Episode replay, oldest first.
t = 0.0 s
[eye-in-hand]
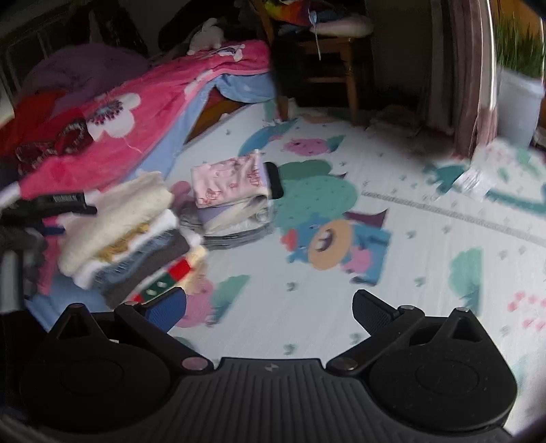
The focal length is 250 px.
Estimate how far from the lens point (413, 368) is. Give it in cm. 4.9 cm.
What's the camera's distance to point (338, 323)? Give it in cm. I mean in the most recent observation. 49.2 cm.
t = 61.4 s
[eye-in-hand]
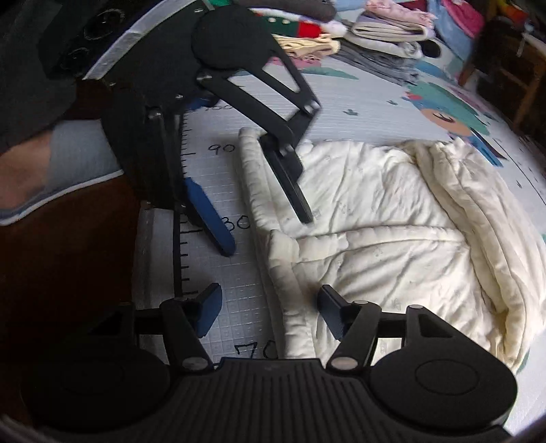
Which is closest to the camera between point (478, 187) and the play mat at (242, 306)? The play mat at (242, 306).
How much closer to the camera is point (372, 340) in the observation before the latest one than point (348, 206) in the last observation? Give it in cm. 13.6 cm.
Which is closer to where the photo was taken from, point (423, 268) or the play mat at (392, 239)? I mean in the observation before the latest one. Point (423, 268).
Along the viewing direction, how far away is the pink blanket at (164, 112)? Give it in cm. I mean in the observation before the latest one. 67.7 cm.
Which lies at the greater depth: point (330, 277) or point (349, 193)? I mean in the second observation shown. Point (349, 193).
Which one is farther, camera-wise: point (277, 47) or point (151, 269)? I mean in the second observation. Point (151, 269).
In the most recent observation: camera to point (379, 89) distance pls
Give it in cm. 45.3 cm.
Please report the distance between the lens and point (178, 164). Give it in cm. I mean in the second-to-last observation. 80.6 cm.
